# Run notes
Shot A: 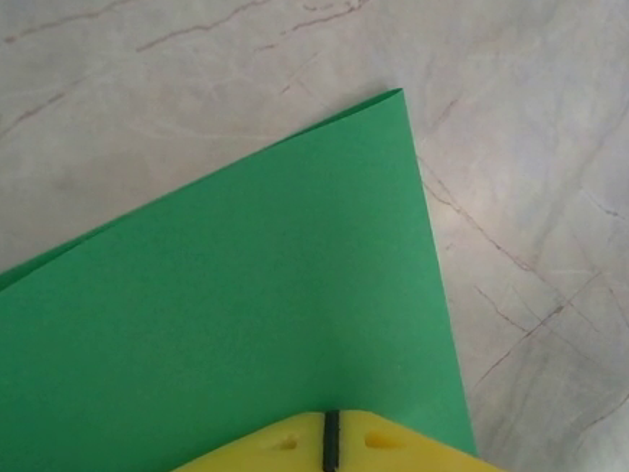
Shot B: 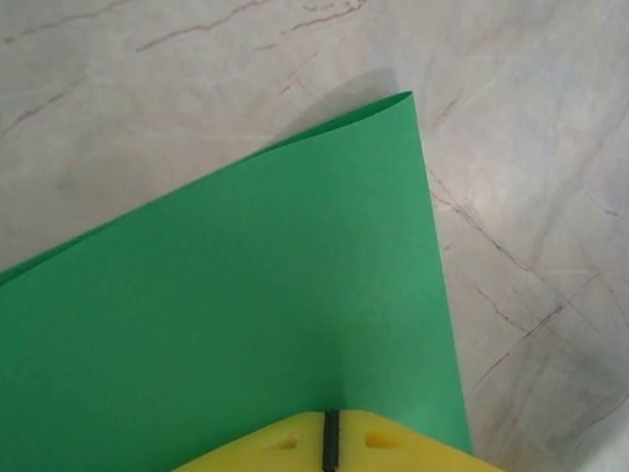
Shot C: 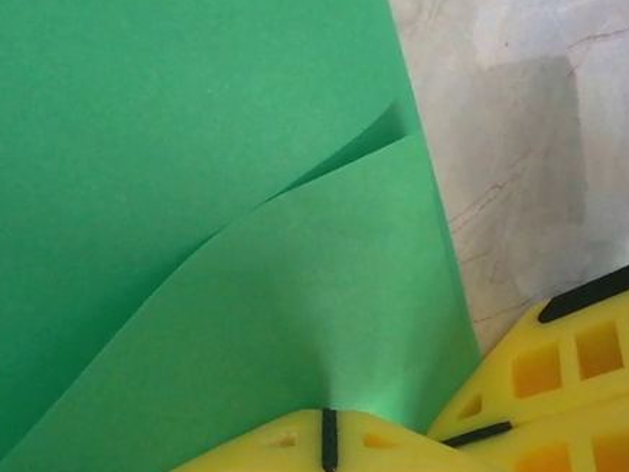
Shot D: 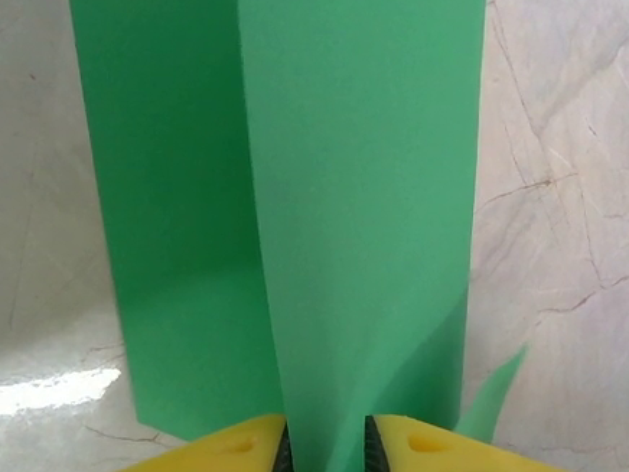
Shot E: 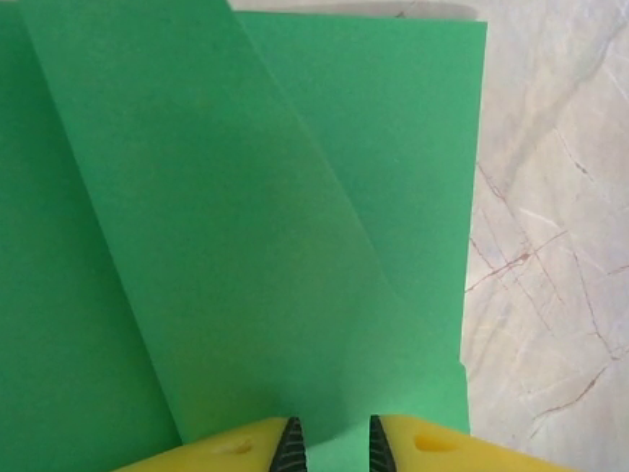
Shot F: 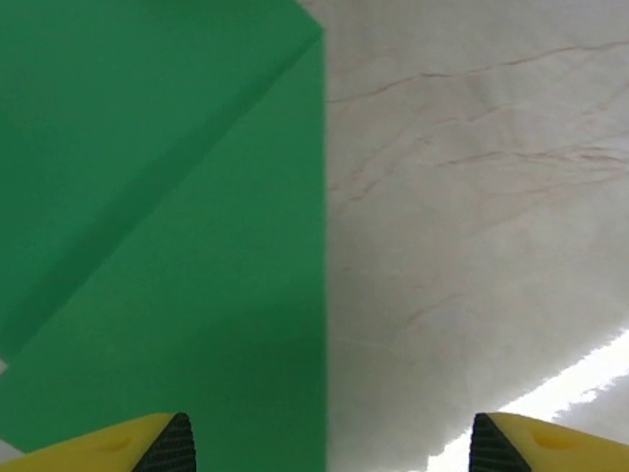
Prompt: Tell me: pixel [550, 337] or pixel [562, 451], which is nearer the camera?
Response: Pixel [562, 451], by the look of it.

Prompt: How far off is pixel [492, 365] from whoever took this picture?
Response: Depth: 146 millimetres.

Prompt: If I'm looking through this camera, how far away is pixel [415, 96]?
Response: Pixel [415, 96] sits about 148 millimetres away.

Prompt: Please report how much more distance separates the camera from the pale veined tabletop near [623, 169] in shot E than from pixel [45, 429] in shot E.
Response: Approximately 59 millimetres.

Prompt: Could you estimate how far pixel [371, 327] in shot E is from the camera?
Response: Somewhere near 94 millimetres.

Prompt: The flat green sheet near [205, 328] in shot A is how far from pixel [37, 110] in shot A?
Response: Roughly 33 millimetres.

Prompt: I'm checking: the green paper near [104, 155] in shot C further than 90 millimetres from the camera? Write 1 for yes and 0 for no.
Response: 0

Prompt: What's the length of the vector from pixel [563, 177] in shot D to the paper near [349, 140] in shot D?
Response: Somewhere around 82 millimetres.

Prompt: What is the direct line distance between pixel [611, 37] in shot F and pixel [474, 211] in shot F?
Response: roughly 61 millimetres

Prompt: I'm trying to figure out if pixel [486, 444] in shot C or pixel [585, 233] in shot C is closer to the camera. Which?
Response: Closer: pixel [486, 444] in shot C

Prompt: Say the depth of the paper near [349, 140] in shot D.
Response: That's 128 millimetres.

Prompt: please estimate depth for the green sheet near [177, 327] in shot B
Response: About 72 millimetres.

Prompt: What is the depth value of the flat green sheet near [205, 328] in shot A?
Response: About 74 millimetres from the camera.

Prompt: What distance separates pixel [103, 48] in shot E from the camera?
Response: I'd say 62 millimetres.

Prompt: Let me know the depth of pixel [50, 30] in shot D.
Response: It's 94 millimetres away.

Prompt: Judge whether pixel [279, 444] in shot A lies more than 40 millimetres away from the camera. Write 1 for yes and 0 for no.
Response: 1

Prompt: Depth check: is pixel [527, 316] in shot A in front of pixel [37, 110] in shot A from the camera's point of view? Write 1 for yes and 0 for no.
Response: 0

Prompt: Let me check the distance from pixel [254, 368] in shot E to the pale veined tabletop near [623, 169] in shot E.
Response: 99 millimetres

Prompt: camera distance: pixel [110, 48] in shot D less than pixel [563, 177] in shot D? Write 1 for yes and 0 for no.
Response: 1

